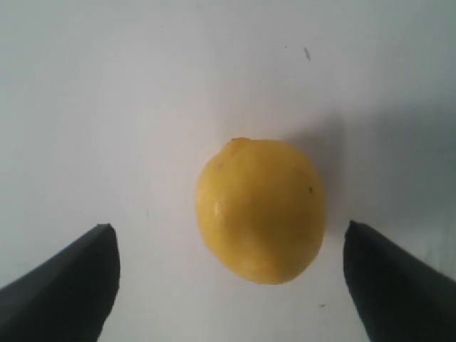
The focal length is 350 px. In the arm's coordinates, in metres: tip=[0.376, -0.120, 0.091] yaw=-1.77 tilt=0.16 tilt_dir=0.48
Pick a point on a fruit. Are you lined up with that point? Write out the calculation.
Fruit: pixel (261, 211)
Where the gripper would land: (235, 226)
Offset right in the picture ≈ 0.010 m
Offset up in the picture ≈ 0.006 m
Picture right, in the arm's axes = (cos(yaw), sin(yaw)) = (cos(-1.77), sin(-1.77)) = (-0.198, -0.980)
Picture up, in the arm's axes = (-sin(yaw), cos(yaw)) = (0.980, -0.198)
Move = offset right * picture right + offset up * picture up = 0.010 * (-0.198, -0.980) + 0.006 * (0.980, -0.198) = (0.004, -0.011) m
New position = tip + move = (0.376, -0.120) + (0.004, -0.011) = (0.380, -0.131) m
Length of the move = sqrt(0.004^2 + (-0.011)^2) = 0.012 m
Lined up (within 0.02 m)? 0.012 < 0.02, so yes
